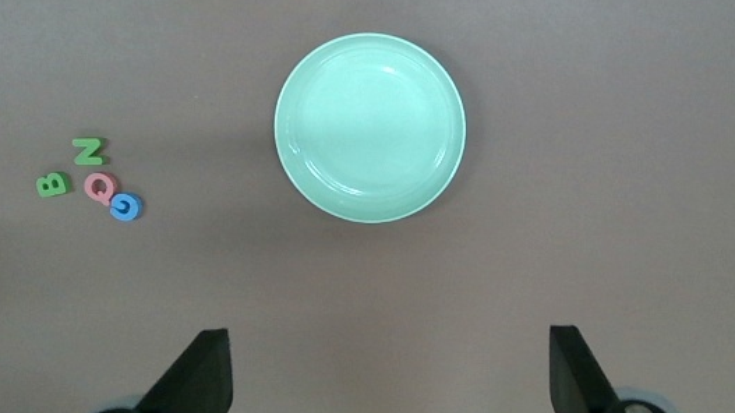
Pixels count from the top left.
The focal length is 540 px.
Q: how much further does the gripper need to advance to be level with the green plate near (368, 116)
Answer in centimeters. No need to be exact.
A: 42
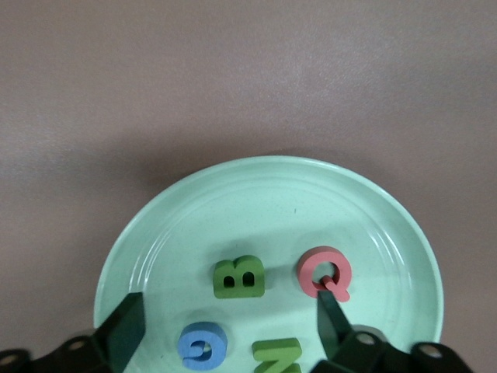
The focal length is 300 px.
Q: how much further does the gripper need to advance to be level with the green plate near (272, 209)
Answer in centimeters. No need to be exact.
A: 2
